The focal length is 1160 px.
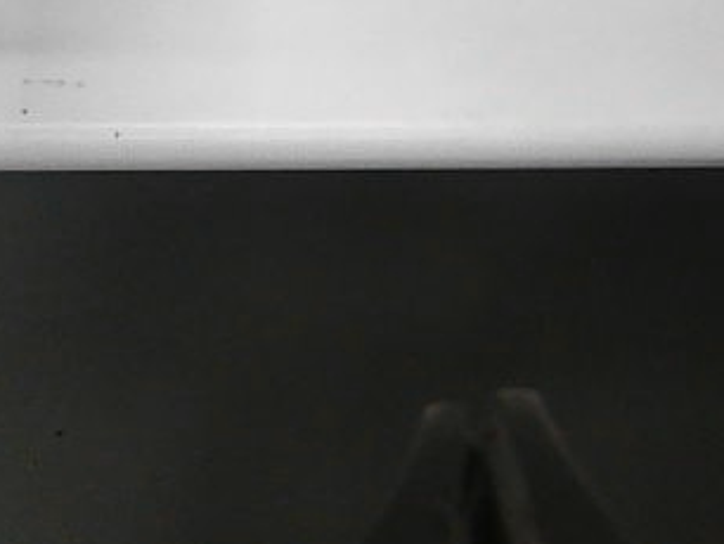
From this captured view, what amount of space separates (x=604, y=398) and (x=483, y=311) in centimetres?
14.2

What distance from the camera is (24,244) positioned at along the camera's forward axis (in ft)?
3.95

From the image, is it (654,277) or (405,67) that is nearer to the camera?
(405,67)

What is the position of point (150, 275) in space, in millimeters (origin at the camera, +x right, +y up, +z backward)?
(-207, -2, -1181)

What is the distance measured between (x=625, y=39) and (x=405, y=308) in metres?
0.77

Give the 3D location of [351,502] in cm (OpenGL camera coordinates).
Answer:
(-0.8, -20.9, -109.4)

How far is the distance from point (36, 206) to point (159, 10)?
2.785 ft

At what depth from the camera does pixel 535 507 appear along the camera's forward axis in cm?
8.9

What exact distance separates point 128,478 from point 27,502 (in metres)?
0.09

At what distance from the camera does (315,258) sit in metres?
1.17

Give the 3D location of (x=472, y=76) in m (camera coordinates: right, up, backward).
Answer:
(0.037, 0.066, -0.388)

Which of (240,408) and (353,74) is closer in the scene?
(353,74)

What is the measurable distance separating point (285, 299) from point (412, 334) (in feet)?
0.43

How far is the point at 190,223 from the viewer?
1193 millimetres

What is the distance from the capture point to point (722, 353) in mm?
1103

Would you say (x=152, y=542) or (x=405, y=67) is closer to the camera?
(x=405, y=67)

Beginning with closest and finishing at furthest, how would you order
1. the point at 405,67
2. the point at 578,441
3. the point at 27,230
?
the point at 405,67 < the point at 578,441 < the point at 27,230

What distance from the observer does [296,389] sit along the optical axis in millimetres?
1131

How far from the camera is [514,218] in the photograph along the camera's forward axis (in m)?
1.16

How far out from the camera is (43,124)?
0.40 metres

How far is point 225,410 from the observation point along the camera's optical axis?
1131 millimetres

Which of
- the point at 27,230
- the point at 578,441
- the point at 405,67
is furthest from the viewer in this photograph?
the point at 27,230

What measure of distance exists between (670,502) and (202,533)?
42.5 centimetres
